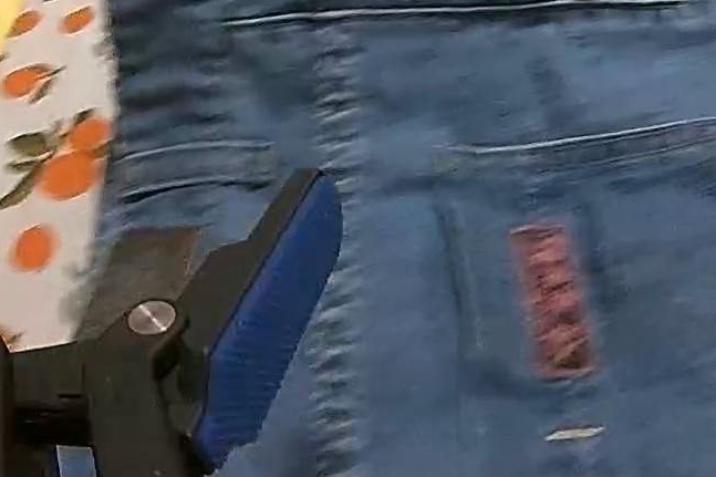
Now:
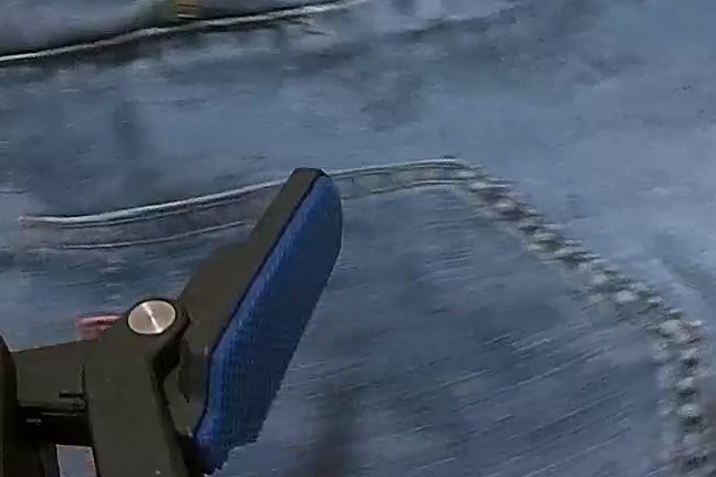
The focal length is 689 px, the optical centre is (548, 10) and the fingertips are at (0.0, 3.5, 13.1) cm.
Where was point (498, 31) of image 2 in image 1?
out of view
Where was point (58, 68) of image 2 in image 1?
[472, 23]
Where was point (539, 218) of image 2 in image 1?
out of view
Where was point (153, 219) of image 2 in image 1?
[574, 149]
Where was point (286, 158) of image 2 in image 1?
[679, 106]
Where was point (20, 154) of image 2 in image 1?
[435, 92]
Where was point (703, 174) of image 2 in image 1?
out of view
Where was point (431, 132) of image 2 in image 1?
out of view
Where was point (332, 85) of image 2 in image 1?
[700, 57]
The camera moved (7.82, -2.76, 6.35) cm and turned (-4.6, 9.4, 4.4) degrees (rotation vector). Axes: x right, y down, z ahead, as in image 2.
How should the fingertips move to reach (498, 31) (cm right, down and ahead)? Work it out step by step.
Same point in image 1: out of view, so can't triangulate
Depth ≈ 21.9 cm
Right of the camera = (x − centre x) × depth ÷ focal length = (498 − 548) × 21.9 ÷ 689 = -1.6 cm
Down from the camera = (y − centre y) × depth ÷ focal length = (31 − 10) × 21.9 ÷ 689 = 0.7 cm
Offset = (right, down, depth) − fingertips = (-1.6, 0.7, 21.9) − (0.0, 3.5, 13.1) = (-1.6, -2.8, 8.8) cm
Between the fingers? no
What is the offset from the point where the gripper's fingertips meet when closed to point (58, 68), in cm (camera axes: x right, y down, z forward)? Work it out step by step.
Same point in image 1: (472, 23)
Lens distortion: too large to triangulate
Depth ≈ 16.1 cm
Right of the camera ≈ -14.1 cm
Down from the camera ≈ 1.7 cm
Offset = (right, down, depth) − fingertips = (-14.1, 1.7, 16.1) − (0.0, 3.5, 13.1) = (-14.1, -1.8, 3.0) cm
Between the fingers? no
